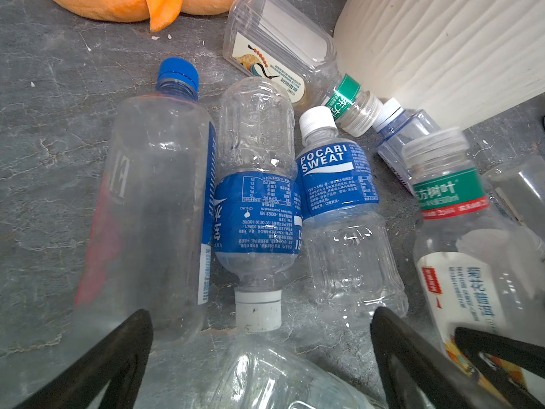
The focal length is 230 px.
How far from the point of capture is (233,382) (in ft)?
0.549

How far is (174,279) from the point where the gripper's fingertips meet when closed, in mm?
52

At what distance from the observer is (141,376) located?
90 millimetres

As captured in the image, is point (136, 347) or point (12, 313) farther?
point (12, 313)

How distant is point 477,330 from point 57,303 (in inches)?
10.84

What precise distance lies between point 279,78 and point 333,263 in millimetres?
161

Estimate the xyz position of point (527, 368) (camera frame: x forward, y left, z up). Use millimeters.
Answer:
(135, -138, -83)

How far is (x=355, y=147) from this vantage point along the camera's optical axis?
0.577 ft

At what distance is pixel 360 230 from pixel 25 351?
22.2 cm

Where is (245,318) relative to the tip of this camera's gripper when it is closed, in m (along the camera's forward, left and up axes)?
(0.046, 0.012, -0.018)

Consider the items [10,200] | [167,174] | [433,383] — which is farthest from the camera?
[10,200]

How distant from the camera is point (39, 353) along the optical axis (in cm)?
13.9

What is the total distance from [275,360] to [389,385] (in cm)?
11.1

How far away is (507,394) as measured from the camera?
5.80 inches

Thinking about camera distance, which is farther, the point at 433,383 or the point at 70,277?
the point at 70,277

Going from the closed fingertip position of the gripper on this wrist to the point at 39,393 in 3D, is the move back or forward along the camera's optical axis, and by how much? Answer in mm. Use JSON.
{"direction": "back", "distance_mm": 39}

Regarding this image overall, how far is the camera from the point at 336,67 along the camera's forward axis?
21.5cm

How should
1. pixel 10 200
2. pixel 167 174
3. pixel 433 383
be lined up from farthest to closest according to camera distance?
pixel 10 200, pixel 167 174, pixel 433 383

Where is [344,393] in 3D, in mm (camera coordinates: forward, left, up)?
(190, -57, -139)

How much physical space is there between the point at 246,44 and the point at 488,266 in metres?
0.239

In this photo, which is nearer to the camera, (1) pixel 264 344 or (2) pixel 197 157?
(2) pixel 197 157

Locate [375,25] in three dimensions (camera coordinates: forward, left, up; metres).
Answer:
(0.227, -0.104, 0.170)

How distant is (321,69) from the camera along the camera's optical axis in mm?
206

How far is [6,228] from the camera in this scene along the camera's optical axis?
0.482ft

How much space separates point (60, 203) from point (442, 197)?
0.277 metres

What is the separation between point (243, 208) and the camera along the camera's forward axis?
139 mm

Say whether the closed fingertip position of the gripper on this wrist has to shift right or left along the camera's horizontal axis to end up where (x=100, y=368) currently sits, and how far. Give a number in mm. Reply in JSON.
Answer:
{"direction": "left", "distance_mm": 46}
